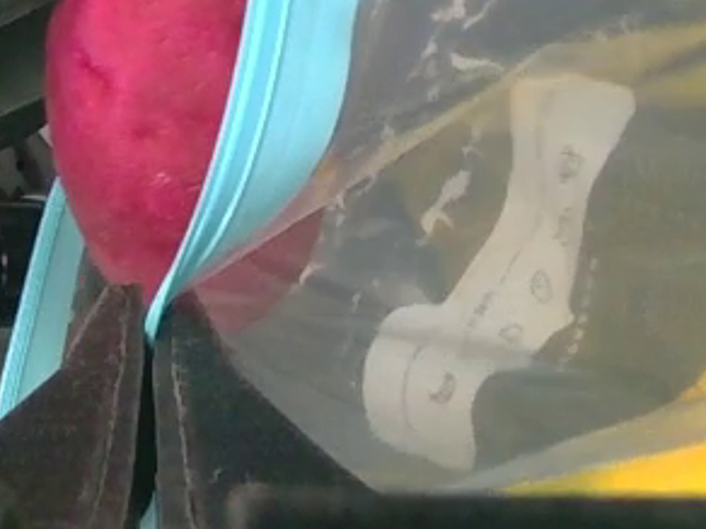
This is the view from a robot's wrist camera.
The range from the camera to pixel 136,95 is 16.2 centimeters.
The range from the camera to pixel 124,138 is 16.4 centimeters.
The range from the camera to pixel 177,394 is 10.2 centimeters.
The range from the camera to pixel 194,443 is 9.0 centimeters.
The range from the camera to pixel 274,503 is 3.7 centimeters.
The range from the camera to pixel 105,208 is 16.9 centimeters.
